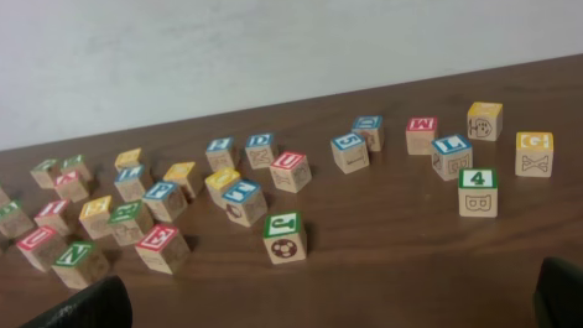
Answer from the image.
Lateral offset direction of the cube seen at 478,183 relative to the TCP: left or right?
right

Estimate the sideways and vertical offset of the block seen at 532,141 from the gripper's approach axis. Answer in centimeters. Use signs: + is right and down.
[+19.0, +6.6]

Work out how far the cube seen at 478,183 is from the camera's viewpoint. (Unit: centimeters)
32.8

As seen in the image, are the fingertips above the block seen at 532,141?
no

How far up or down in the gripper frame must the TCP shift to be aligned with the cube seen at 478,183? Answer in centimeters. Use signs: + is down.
+8.5

